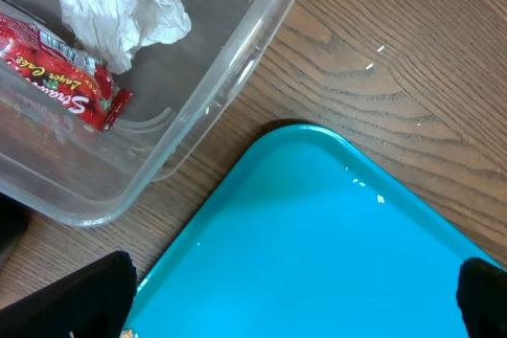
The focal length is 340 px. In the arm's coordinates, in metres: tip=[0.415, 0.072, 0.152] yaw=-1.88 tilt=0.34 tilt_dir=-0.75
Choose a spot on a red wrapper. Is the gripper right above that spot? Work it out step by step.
Red wrapper: at (41, 61)
Spot straight below the gripper: (264, 166)
Error right in the image ≈ -0.128 m
Error up in the image ≈ 0.067 m
Image right, in the arm's axes = (cos(yaw), sin(yaw)) = (cos(-1.88), sin(-1.88)) = (-0.304, -0.953)
Image up, in the arm's axes = (-sin(yaw), cos(yaw)) = (0.953, -0.304)
Move = error right · image right + error up · image up = -0.128 · (-0.304, -0.953) + 0.067 · (0.953, -0.304) = (0.103, 0.102) m
Target = tip + move = (0.415, 0.072) + (0.103, 0.102) = (0.518, 0.174) m
Distance to move = √(0.103² + 0.102²) = 0.145 m
Lined up (within 0.02 m)? 0.145 ≥ 0.02, so no
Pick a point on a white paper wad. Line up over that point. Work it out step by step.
White paper wad: at (119, 8)
Spot straight below the gripper: (264, 166)
Error right in the image ≈ -0.079 m
Error up in the image ≈ 0.093 m
Image right, in the arm's axes = (cos(yaw), sin(yaw)) = (cos(-1.88), sin(-1.88)) = (-0.304, -0.953)
Image up, in the arm's axes = (-sin(yaw), cos(yaw)) = (0.953, -0.304)
Move = error right · image right + error up · image up = -0.079 · (-0.304, -0.953) + 0.093 · (0.953, -0.304) = (0.113, 0.047) m
Target = tip + move = (0.415, 0.072) + (0.113, 0.047) = (0.528, 0.119) m
Distance to move = √(0.113² + 0.047²) = 0.122 m
Lined up before the move (within 0.02 m)? 0.122 ≥ 0.02, so no
